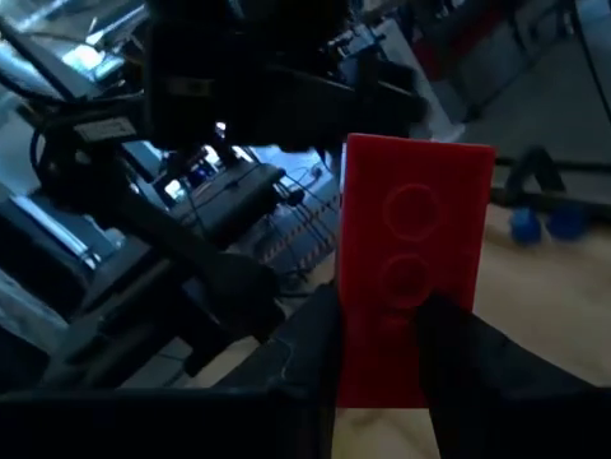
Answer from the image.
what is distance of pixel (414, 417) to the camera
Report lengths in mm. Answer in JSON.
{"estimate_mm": 407}
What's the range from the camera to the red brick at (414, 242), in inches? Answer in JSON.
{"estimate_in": 3.5}
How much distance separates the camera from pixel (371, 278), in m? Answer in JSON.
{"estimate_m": 0.091}
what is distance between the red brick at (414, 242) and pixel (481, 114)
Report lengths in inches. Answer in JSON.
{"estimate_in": 130.7}
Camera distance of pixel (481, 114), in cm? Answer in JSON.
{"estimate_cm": 301.3}
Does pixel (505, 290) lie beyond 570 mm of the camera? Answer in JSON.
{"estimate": false}
